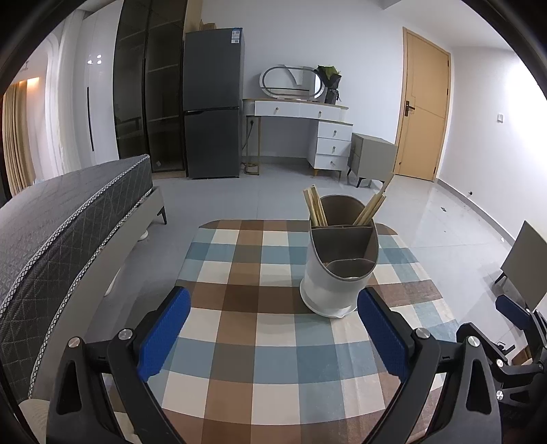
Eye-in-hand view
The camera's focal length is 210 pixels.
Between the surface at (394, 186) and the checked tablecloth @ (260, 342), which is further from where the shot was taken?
the surface at (394, 186)
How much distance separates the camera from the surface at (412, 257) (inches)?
19.0 in
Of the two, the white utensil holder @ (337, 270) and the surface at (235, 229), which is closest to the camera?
the white utensil holder @ (337, 270)
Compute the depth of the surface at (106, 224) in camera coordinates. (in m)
0.640 m
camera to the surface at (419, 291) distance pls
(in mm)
380 mm
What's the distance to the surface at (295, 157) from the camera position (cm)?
230.7 cm
